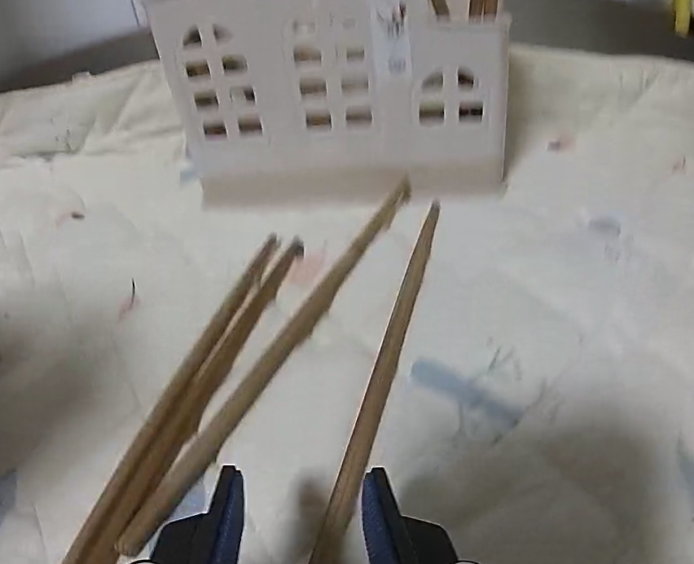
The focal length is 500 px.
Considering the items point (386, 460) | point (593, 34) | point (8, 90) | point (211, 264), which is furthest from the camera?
point (8, 90)

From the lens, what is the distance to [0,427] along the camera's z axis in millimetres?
187

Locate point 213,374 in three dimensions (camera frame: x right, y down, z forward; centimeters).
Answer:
(-5.4, 3.7, 19.7)

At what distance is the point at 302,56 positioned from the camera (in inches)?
9.56

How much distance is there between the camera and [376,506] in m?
0.099

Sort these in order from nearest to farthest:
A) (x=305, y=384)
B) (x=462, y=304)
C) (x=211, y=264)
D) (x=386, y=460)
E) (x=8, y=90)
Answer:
(x=386, y=460) < (x=305, y=384) < (x=462, y=304) < (x=211, y=264) < (x=8, y=90)

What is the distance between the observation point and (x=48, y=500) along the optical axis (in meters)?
0.157

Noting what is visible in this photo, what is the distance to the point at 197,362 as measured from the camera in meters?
0.203

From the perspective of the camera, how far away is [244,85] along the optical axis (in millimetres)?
257

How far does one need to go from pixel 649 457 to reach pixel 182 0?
0.294 meters

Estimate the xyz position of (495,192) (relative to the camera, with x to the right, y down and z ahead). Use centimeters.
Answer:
(9.1, -5.6, 29.5)

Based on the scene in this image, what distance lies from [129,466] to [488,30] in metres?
0.261

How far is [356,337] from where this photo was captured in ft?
0.689

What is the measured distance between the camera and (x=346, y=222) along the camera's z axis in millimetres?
278

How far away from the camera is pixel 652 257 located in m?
0.237

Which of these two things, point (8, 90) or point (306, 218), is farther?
point (8, 90)

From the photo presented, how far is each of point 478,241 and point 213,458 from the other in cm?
16.9

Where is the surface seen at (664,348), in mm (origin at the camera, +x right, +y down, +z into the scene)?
(141, 23, 188)

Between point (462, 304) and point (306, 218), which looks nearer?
point (462, 304)

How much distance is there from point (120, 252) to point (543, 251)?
0.243 meters

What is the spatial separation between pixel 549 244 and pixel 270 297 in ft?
0.482

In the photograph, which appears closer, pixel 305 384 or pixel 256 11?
pixel 305 384

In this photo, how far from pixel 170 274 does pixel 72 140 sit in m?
0.211
